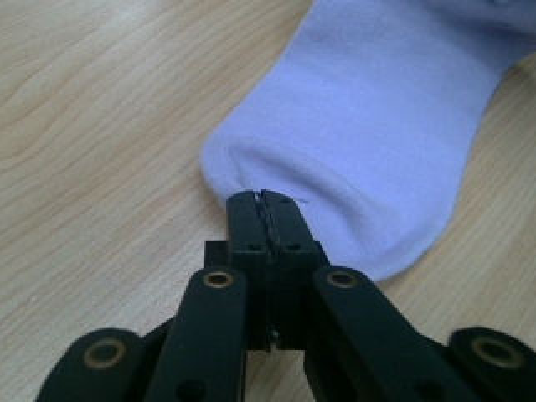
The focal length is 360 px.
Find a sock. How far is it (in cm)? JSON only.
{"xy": [345, 136], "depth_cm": 11.9}
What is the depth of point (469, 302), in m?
0.109
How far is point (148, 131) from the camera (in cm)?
13.3
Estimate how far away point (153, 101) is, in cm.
14.0
